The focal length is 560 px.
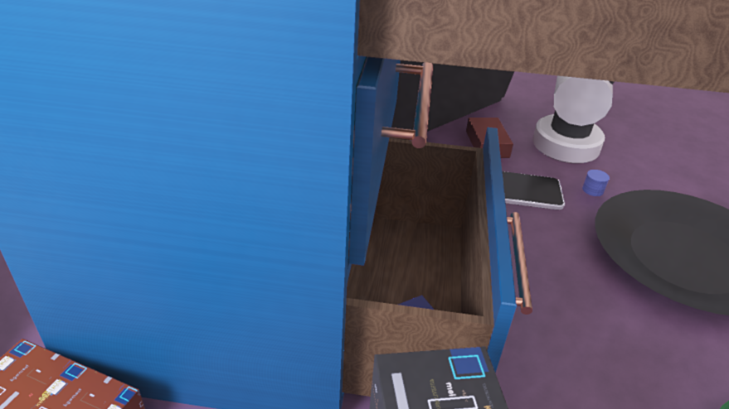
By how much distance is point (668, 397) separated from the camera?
56.9cm

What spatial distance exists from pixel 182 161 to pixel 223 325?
0.520ft

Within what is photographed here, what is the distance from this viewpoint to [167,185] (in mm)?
376

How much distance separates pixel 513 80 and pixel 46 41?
978mm

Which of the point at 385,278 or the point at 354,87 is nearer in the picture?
the point at 354,87

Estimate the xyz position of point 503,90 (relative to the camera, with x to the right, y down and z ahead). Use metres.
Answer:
(0.259, -0.213, 1.054)

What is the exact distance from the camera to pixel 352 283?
647 mm

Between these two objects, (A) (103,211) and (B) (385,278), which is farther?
(B) (385,278)

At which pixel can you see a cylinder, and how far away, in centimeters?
[595, 182], 83.0 centimeters

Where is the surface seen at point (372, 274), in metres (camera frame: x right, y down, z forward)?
(0.010, 0.082, 0.660)

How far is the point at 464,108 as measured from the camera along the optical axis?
99.9 cm

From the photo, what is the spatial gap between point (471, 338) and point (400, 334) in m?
0.06

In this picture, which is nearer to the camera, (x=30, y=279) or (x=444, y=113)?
(x=30, y=279)

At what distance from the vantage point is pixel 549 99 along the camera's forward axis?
109.4 centimetres

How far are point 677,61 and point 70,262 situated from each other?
0.44m

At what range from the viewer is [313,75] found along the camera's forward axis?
0.31 metres

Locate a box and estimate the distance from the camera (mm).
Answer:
(478,132), 922 mm

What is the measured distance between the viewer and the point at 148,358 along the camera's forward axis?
50.0 cm

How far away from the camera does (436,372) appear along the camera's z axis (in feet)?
1.06
